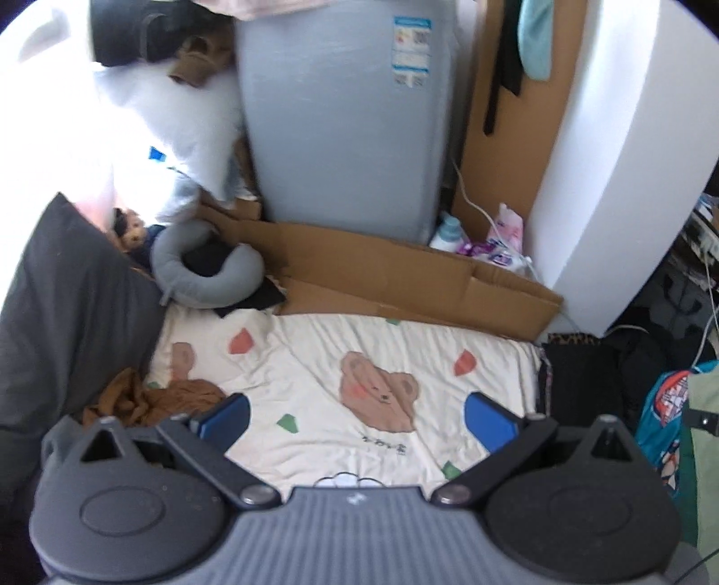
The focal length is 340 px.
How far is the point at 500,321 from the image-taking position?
800 mm

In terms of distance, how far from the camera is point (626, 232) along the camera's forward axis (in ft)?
1.661

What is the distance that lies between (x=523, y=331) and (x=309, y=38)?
84.7cm

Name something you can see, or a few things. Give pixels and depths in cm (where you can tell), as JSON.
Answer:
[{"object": "grey neck pillow", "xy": [202, 279], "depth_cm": 76.5}, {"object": "tall grey appliance", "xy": [342, 113], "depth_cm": 58.5}, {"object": "dark grey pillow", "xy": [68, 324]}, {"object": "detergent bottle", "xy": [447, 230], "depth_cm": 79.3}, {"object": "flattened cardboard box", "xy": [405, 275], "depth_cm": 82.2}, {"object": "cream bear-print sheet", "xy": [351, 360], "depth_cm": 80.6}]

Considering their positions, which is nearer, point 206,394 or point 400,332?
point 206,394

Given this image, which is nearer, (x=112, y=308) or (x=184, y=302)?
(x=112, y=308)

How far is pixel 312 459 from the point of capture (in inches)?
26.13

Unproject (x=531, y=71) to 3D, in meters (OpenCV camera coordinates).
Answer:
(0.405, -0.568, 0.539)

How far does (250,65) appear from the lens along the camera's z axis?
52.7cm

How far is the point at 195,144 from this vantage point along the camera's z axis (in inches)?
23.91

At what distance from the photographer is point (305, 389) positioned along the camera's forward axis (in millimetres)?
758

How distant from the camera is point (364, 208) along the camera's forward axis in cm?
76.0

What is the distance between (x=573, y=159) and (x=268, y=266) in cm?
89.7

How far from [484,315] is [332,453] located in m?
0.501

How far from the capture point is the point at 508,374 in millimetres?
765

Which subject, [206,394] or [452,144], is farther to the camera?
[452,144]

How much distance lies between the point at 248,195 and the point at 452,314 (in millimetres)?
616

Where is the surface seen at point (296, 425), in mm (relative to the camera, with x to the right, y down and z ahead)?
(-140, 252, 709)
